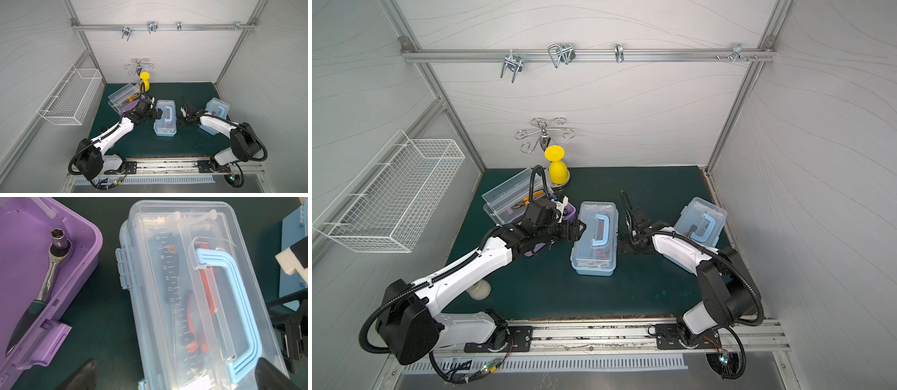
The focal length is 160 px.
Question: Let me check the distance from the blue handle near (244, 308) to the point at (9, 235).
Answer: 330 millimetres.

Question: Camera distance of the point at (15, 298)?
Answer: 236 millimetres.

Question: What is the depth value of the point at (43, 208)?
Answer: 205 millimetres.

Question: The point at (301, 216) closer than the ratchet wrench near (48, 279)?
Answer: No.

Question: 90 millimetres — is the point at (233, 222) closer than that to the camera?
Answer: No.

Question: Distance from camera to the point at (67, 202) minus distance to the blue handle near (244, 308): what is it?
Answer: 89 millimetres.

Question: What distance separates the point at (50, 367) from the camera?
Answer: 231 millimetres.

